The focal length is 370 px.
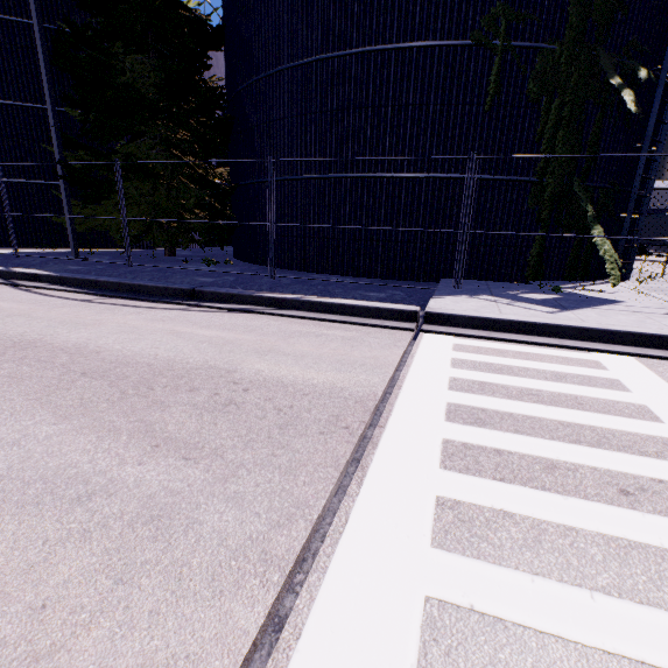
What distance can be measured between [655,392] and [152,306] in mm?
7777

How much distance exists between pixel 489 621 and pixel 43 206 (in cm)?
2272

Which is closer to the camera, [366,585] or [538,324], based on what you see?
[366,585]

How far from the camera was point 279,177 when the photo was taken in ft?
41.0

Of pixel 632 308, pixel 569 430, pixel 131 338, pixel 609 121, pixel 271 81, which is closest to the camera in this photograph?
pixel 569 430

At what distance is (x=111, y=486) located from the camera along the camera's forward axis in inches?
89.5

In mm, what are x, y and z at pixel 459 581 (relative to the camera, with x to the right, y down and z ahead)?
(588, 1153, 1704)

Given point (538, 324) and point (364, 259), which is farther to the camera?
point (364, 259)

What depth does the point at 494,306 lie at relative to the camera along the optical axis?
23.1 feet

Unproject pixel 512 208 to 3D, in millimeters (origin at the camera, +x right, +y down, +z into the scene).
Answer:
(5048, -3556, 10520)

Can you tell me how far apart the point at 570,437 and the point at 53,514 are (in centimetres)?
358

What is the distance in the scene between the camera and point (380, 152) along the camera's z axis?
10.6 metres

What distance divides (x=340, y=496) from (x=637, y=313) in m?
7.23

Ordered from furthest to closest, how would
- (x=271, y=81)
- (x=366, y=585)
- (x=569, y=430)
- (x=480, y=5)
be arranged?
(x=271, y=81), (x=480, y=5), (x=569, y=430), (x=366, y=585)

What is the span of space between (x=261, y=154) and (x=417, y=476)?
13050 mm

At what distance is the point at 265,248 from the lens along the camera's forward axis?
13.8 m

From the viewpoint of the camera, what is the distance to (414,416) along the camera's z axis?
10.6 feet

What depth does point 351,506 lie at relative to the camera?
2158 mm

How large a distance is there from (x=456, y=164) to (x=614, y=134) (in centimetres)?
479

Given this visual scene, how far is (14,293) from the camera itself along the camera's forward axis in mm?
7981

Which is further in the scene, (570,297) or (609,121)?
(609,121)

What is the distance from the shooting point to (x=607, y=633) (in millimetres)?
1486

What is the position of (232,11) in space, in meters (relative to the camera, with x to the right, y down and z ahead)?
(-3.51, -11.20, 13.26)
